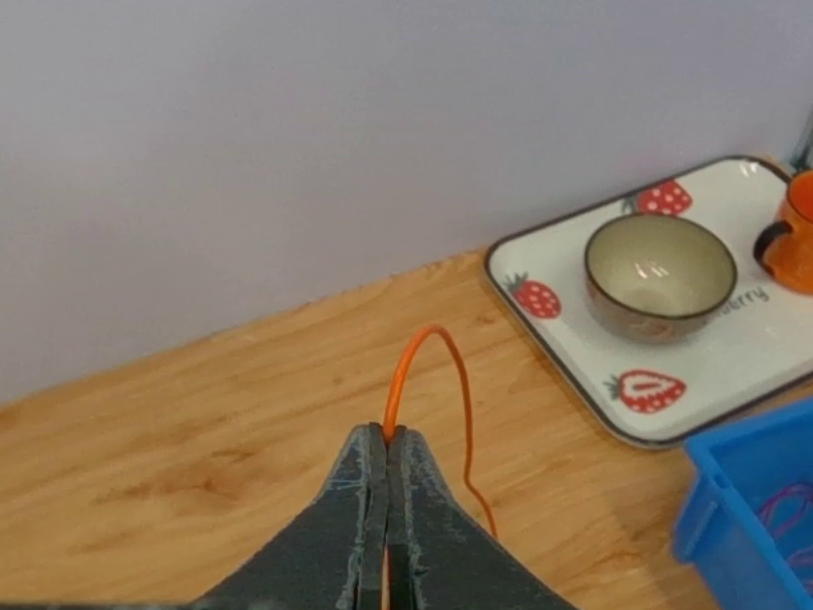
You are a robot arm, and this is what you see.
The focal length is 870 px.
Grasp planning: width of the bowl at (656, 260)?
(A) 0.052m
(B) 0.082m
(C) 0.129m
C
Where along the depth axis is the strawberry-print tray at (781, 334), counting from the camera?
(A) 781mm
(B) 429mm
A
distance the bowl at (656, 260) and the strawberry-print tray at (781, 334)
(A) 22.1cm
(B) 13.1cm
B
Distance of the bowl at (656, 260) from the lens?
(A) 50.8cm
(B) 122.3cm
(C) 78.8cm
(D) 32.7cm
C
